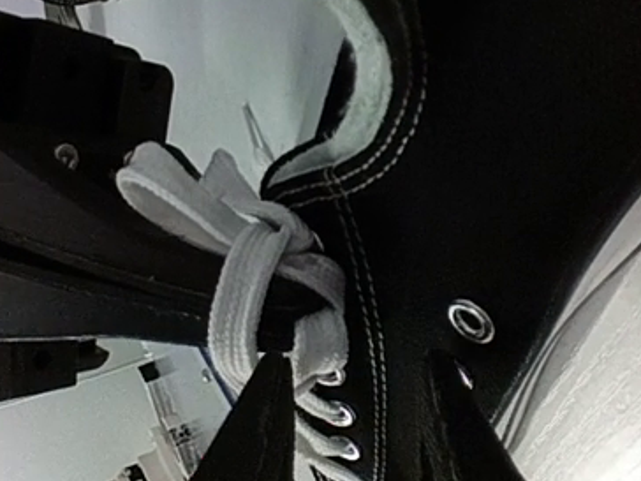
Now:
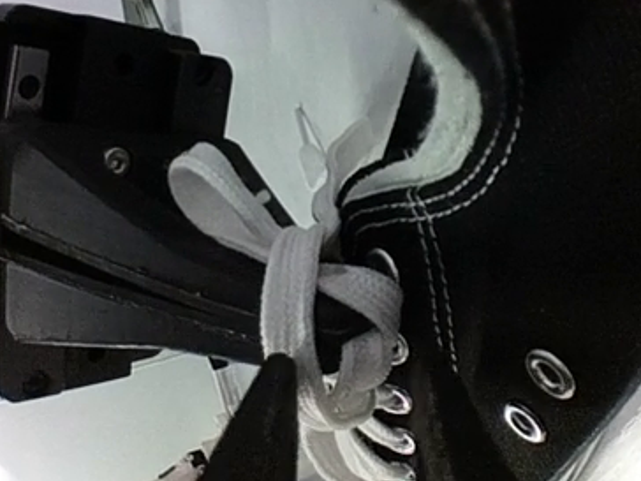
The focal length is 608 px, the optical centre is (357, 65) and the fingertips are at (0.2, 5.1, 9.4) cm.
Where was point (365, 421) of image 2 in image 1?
[302, 395]
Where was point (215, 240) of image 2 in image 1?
[165, 230]
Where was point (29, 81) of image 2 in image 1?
out of view
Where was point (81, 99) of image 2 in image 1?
[28, 102]
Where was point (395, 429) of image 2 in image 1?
[331, 401]
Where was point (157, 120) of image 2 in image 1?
[102, 125]
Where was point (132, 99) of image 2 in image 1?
[74, 97]
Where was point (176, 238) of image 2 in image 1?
[130, 224]
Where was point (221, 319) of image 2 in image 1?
[175, 303]
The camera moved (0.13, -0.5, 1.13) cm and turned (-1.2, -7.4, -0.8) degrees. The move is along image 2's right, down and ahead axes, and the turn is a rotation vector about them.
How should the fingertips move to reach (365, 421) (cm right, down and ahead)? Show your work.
Same point in image 1: (302, 395)
Lens distortion: too large to triangulate
Depth ≈ 10.8 cm
Right of the camera ≈ 0.2 cm
Down from the camera ≈ 7.2 cm
Offset = (right, down, depth) - fingertips = (0.2, 7.2, 10.8) - (0.2, 5.1, 9.4) = (0.0, 2.1, 1.4) cm
Between the fingers? no
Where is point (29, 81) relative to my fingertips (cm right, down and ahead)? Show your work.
Same point in image 1: out of view, so can't triangulate
Depth ≈ 13.3 cm
Right of the camera ≈ -8.0 cm
Down from the camera ≈ 0.4 cm
Offset = (right, down, depth) - fingertips = (-8.0, 0.4, 13.3) - (0.2, 5.1, 9.4) = (-8.2, -4.7, 3.9) cm
Between the fingers? no
